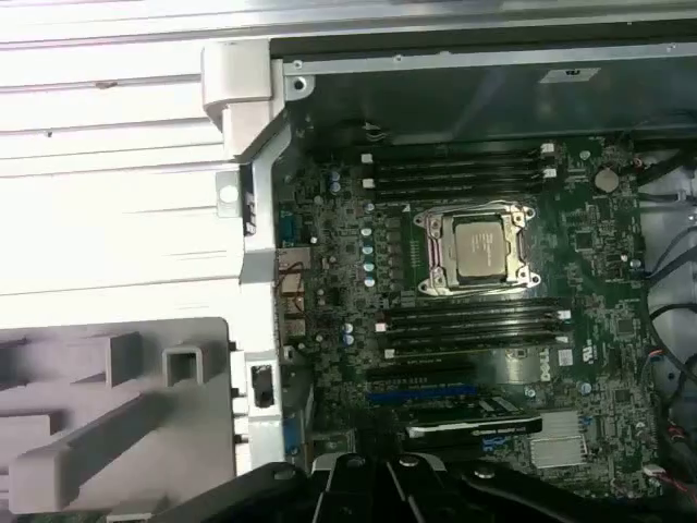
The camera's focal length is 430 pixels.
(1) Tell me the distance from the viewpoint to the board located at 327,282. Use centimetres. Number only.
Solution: 35.6
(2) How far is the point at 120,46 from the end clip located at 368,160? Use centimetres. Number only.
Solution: 24.7
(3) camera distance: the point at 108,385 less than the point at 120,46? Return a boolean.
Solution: True
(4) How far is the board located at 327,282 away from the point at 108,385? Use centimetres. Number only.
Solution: 18.5
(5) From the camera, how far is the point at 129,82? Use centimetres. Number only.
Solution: 37.8
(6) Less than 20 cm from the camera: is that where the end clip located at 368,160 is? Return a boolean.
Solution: False
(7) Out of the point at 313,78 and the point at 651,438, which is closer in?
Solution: point at 313,78
